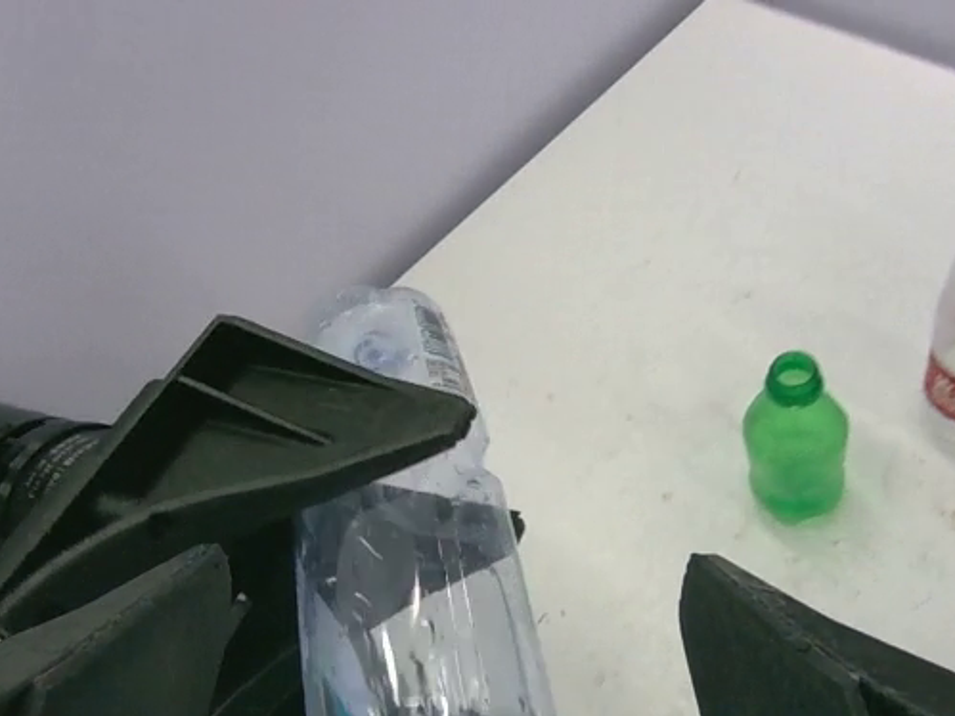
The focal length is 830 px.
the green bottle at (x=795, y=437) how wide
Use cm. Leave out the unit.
6.0
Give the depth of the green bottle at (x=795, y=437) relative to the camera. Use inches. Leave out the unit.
19.0
